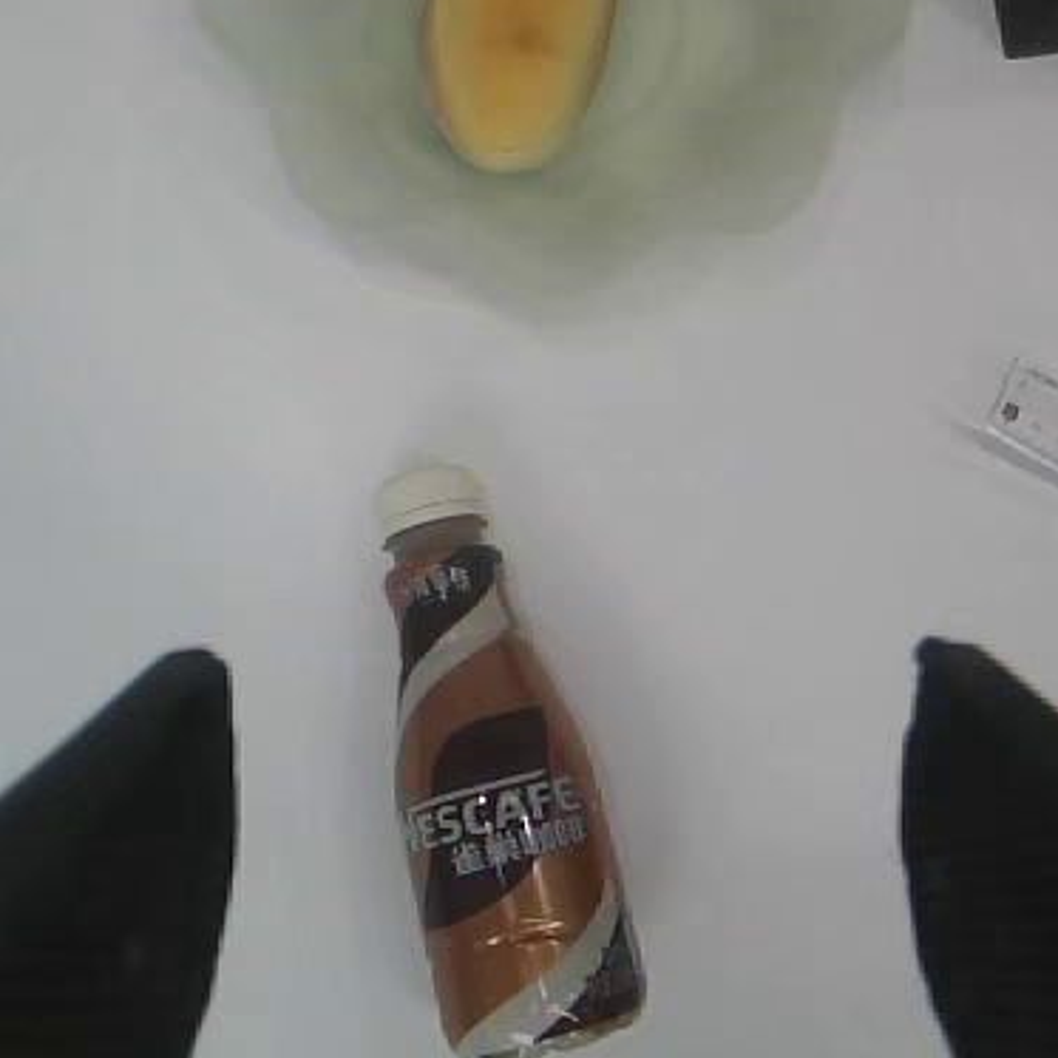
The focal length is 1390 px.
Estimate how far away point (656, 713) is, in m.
0.443
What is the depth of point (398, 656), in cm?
44.2
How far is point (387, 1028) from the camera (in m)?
0.423
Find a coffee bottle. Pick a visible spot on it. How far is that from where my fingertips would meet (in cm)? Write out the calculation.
Where the fingertips would meet: at (569, 746), depth: about 12.0 cm
Coffee bottle: at (506, 812), depth: about 38.0 cm
Forward = object depth - fingertip depth = 38.0 - 12.0 = 26.0 cm
Right of the fingertips: about -1.2 cm
Down from the fingertips: about 8.6 cm
Straight-line distance = sqrt(forward^2 + right^2 + down^2) = sqrt(26.0^2 + (-1.2)^2 + 8.6^2) = 27.4 cm
